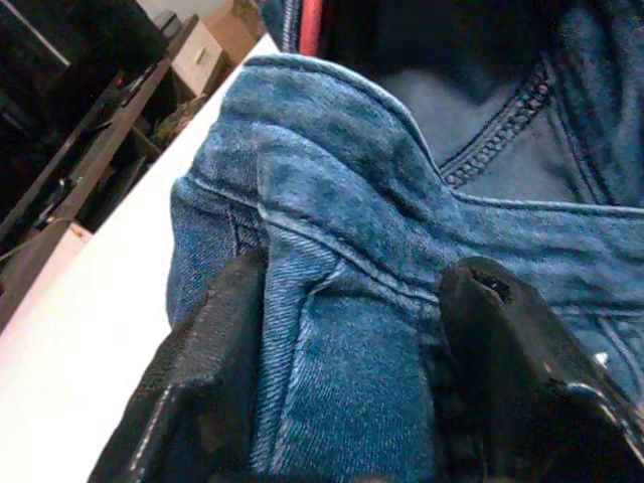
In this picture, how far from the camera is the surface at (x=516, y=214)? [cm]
12.0 centimeters.
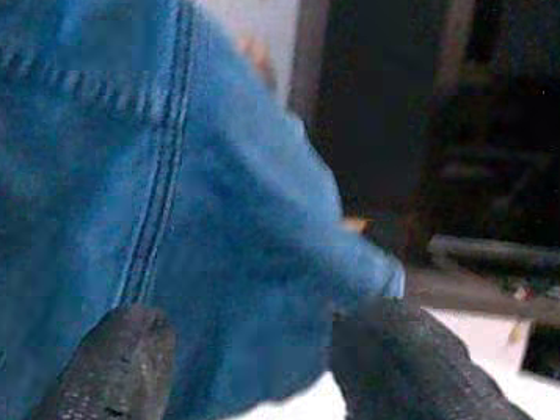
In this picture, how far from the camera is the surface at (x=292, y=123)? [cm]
31.8 centimeters.
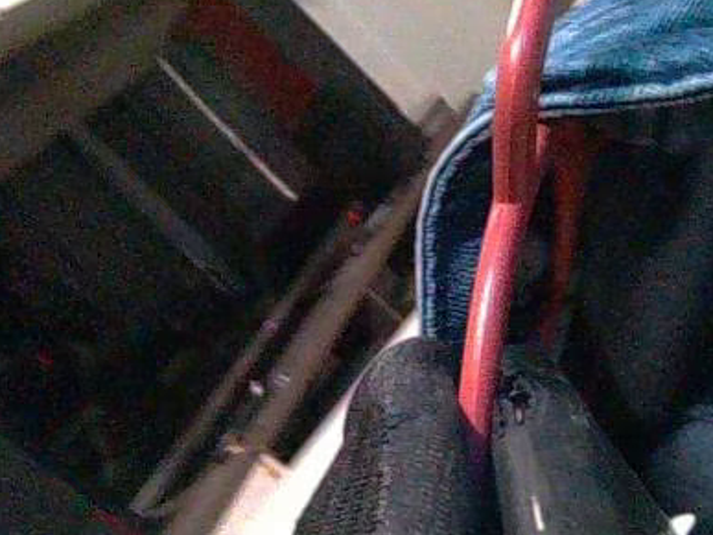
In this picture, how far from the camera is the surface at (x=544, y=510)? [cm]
6.1 centimeters.
